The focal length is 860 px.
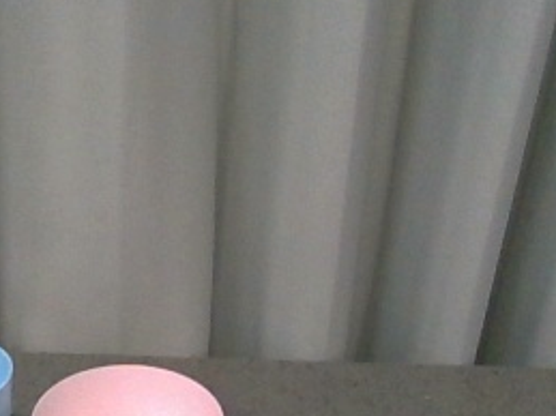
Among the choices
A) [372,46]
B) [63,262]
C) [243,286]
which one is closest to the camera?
[372,46]

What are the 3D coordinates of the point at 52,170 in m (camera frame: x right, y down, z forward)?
(-0.160, -0.028, 0.603)

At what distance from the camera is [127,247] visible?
61.9 centimetres

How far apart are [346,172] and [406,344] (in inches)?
6.75

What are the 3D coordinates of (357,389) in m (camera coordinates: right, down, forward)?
(0.059, 0.135, 0.644)

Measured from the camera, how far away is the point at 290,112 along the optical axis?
2.018 feet

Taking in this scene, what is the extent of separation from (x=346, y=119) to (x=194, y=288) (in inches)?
6.63

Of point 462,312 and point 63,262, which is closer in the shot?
point 63,262

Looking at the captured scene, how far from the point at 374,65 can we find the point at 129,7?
0.17 meters

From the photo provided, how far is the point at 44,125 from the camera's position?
590 mm

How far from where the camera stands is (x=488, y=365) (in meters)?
0.73

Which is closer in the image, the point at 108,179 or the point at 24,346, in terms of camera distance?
the point at 108,179

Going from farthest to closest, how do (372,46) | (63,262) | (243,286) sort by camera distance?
(243,286)
(63,262)
(372,46)

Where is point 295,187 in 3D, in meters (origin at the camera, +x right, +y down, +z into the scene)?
(0.011, -0.014, 0.636)

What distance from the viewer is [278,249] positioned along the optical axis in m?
0.66

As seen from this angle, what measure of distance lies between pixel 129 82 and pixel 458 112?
9.07 inches

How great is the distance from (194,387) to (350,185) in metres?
0.19

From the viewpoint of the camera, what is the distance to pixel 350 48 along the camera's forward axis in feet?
1.93

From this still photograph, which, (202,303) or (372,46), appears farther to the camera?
(202,303)

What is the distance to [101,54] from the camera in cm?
56.3

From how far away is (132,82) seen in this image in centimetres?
56.7

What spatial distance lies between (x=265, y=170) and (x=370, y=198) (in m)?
0.08

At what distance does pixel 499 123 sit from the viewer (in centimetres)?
62.5
